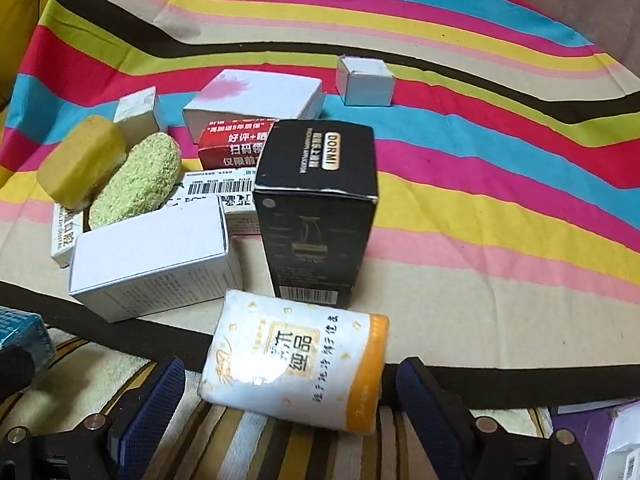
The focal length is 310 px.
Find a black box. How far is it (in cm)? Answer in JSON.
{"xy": [317, 207], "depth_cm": 9.1}
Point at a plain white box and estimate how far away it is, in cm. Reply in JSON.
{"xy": [153, 268], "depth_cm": 12.6}
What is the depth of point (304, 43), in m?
0.322
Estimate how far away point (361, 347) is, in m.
0.121
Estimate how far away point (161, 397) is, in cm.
9.0
